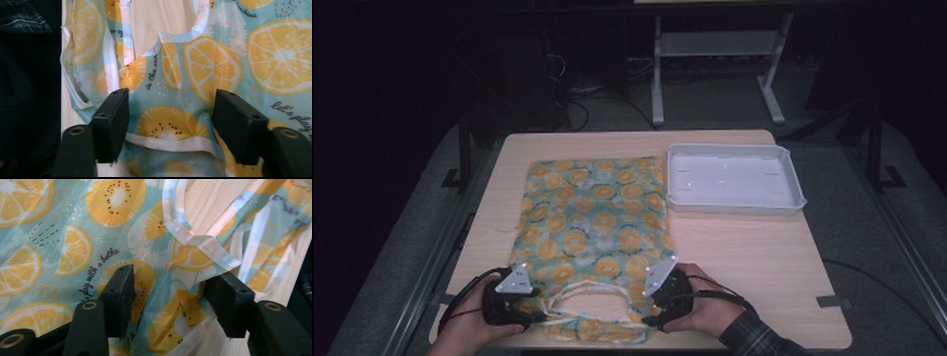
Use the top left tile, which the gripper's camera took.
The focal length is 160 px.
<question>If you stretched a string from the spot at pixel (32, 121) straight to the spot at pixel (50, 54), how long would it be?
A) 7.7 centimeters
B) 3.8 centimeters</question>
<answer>A) 7.7 centimeters</answer>
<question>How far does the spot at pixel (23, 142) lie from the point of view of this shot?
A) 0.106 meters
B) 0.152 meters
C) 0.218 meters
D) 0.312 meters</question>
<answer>B) 0.152 meters</answer>
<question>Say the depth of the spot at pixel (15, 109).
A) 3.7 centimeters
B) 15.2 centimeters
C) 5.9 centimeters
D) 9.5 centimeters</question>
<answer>B) 15.2 centimeters</answer>
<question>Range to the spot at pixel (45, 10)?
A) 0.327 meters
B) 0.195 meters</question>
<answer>B) 0.195 meters</answer>
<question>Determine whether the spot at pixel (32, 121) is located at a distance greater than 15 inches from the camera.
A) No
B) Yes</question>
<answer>A) No</answer>
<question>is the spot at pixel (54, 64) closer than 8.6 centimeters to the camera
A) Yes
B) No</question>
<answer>B) No</answer>
